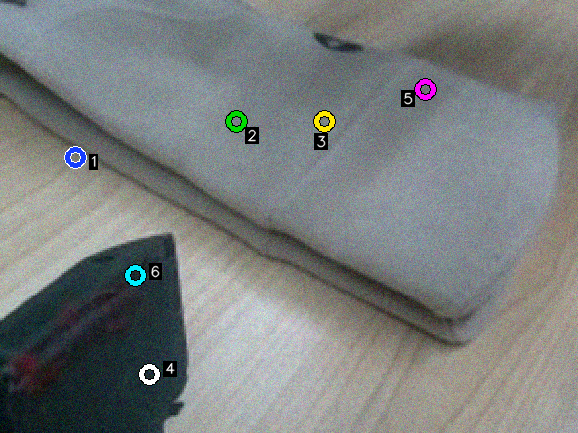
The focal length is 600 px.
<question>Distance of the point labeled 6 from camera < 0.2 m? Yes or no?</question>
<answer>Yes</answer>
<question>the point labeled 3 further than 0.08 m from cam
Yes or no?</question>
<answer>Yes</answer>
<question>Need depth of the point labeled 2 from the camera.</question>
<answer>0.177 m</answer>
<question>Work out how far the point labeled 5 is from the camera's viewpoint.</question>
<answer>0.171 m</answer>
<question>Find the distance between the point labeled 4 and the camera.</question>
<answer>0.083 m</answer>
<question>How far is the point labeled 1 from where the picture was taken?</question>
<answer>0.202 m</answer>
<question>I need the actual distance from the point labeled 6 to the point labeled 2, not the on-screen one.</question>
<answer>0.102 m</answer>
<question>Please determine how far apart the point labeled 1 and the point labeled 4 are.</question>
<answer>0.134 m</answer>
